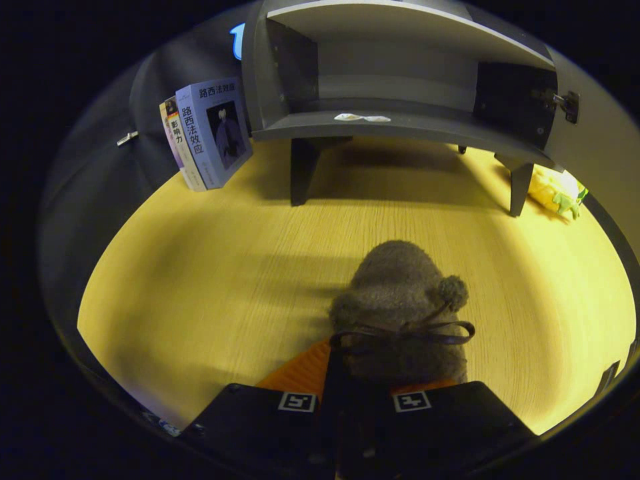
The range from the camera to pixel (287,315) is 18cm.
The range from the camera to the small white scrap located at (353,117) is 19cm.
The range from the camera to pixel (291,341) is 16cm.
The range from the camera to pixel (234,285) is 21cm.
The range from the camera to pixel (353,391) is 7cm.
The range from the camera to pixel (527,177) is 18cm.
